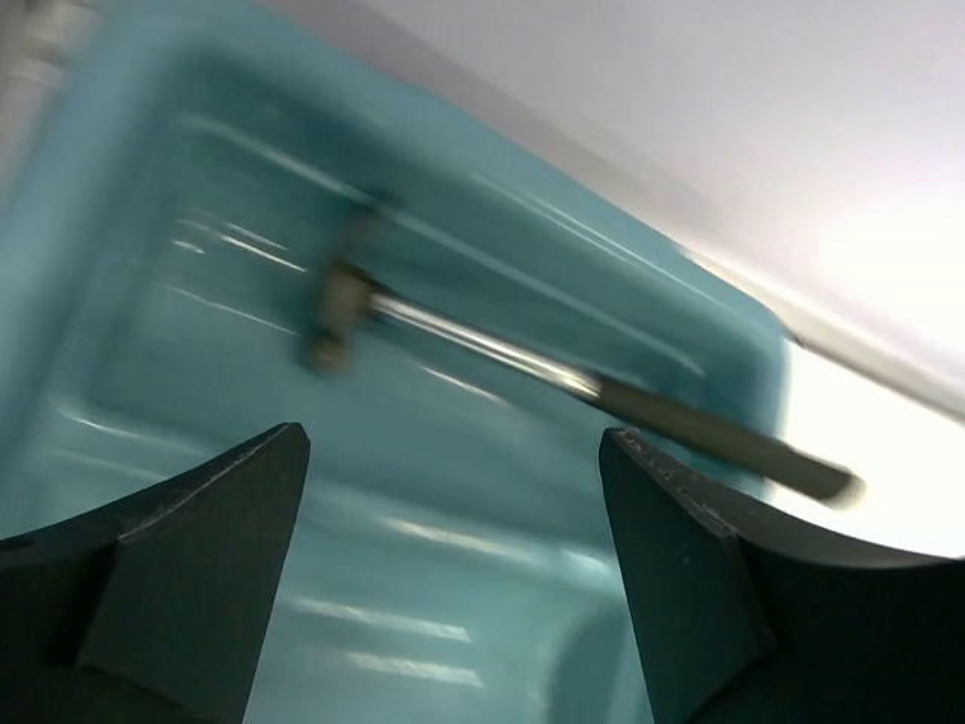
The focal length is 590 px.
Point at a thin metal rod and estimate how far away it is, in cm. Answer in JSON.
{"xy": [531, 362], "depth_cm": 23.7}
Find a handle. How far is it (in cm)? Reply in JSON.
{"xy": [712, 436], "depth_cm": 24.3}
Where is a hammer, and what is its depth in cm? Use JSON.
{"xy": [353, 297], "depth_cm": 23.0}
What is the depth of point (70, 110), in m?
0.147
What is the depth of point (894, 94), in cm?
22.5
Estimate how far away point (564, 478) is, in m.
0.315
